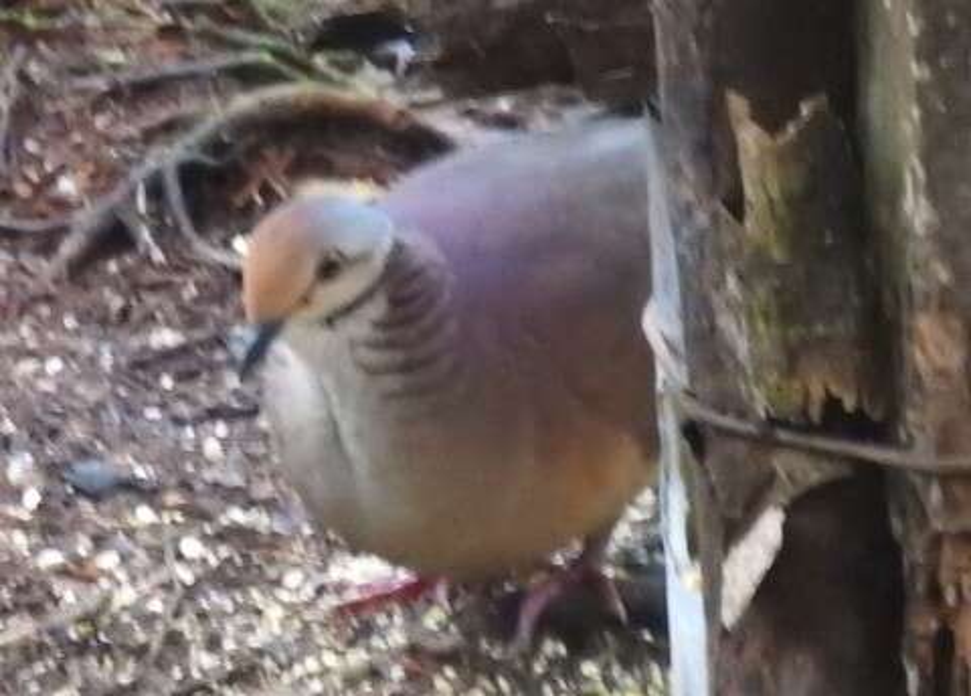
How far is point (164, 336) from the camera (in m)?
2.867
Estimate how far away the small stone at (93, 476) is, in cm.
257.8
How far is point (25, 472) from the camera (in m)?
2.605
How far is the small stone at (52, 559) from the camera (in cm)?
244.1
